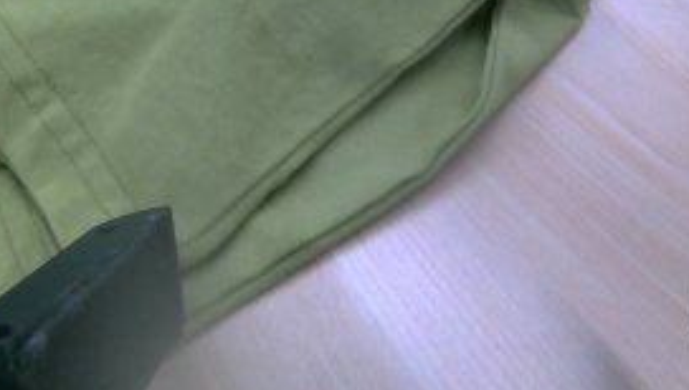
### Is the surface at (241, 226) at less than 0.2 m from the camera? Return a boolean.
True

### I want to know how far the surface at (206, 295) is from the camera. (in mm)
129 mm.

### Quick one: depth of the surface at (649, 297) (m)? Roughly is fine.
0.12 m.

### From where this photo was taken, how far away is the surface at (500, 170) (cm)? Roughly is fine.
15 cm.

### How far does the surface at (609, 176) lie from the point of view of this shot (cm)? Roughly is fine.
14 cm.

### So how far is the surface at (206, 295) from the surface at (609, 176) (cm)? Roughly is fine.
11 cm.

